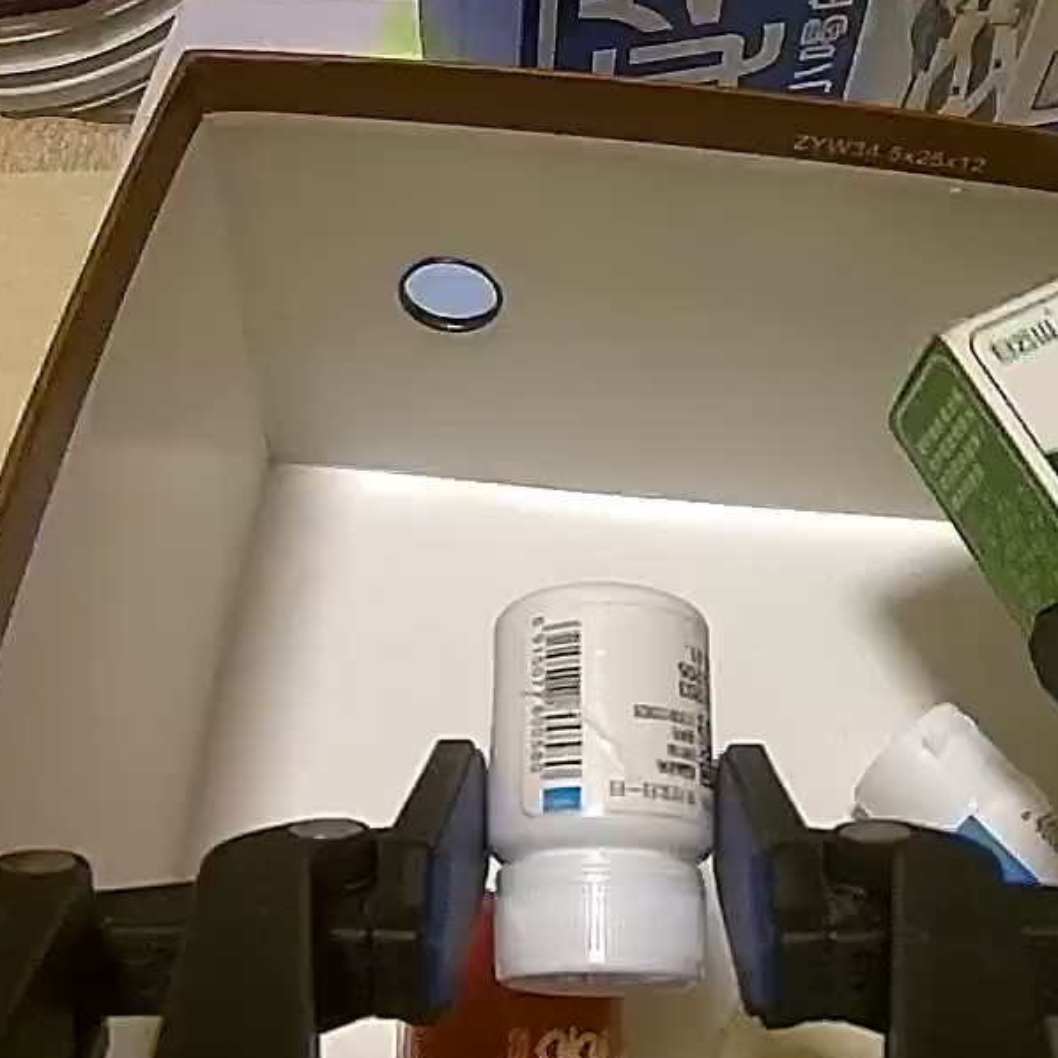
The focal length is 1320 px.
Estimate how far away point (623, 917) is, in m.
0.135
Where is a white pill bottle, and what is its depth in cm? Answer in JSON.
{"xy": [600, 729], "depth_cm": 14.4}
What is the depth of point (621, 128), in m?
0.215
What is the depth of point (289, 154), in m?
0.219
